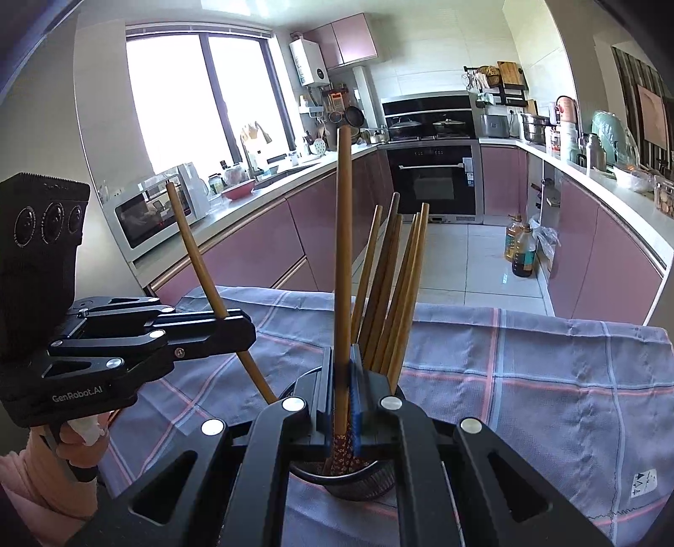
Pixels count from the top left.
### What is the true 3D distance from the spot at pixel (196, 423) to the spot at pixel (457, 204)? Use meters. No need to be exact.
around 2.3 meters

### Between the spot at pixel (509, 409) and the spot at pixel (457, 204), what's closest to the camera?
the spot at pixel (509, 409)

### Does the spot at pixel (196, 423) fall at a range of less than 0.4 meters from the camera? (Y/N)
Y

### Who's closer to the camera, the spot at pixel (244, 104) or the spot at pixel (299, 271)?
the spot at pixel (299, 271)

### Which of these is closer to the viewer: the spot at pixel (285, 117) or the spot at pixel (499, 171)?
the spot at pixel (499, 171)

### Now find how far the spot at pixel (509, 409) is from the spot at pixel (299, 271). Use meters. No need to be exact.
around 1.1 meters

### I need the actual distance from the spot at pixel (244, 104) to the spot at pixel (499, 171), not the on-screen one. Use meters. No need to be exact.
around 2.1 meters

